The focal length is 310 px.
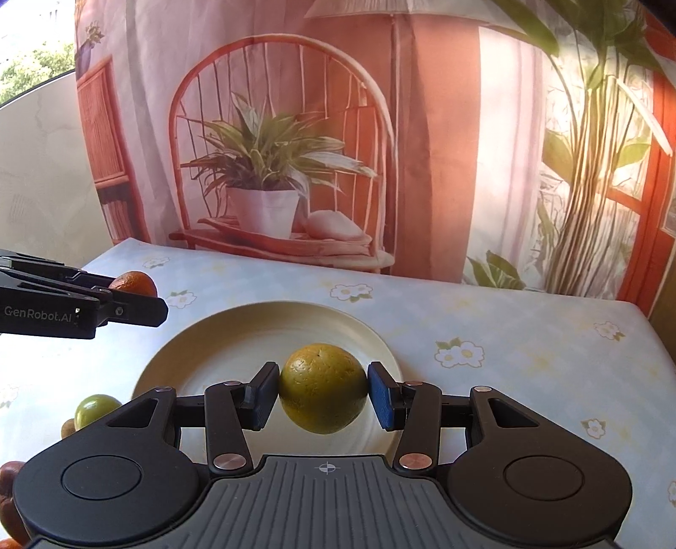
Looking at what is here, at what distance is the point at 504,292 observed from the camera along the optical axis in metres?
0.325

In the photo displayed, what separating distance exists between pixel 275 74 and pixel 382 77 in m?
0.149

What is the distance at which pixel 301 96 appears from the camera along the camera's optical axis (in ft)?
1.214

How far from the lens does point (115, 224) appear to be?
2.150 ft

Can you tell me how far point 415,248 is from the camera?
45.9 centimetres

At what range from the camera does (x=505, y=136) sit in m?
0.319

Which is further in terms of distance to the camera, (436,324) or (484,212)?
(484,212)

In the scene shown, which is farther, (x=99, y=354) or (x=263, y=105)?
(x=263, y=105)

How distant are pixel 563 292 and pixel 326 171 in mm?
410

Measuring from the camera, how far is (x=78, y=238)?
2.576 ft

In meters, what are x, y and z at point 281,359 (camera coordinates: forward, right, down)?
(0.252, -0.035, 0.052)

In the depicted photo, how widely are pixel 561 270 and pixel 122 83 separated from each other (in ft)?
2.797

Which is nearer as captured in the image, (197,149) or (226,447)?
(226,447)

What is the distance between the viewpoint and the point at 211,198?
53.2 centimetres

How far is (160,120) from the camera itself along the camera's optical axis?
1.509 feet

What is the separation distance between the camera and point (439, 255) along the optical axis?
17.83 inches

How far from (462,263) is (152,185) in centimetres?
60.0

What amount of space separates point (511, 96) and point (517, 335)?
290 mm

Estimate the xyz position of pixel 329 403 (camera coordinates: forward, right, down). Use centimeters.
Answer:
(12.5, 0.2, 4.4)

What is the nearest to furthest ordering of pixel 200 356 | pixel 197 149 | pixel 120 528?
pixel 120 528 < pixel 200 356 < pixel 197 149

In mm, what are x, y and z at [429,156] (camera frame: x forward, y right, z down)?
(373, 138, -182)

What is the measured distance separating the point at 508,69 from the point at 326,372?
40.4 centimetres

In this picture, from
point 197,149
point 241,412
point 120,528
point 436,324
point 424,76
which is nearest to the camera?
point 120,528
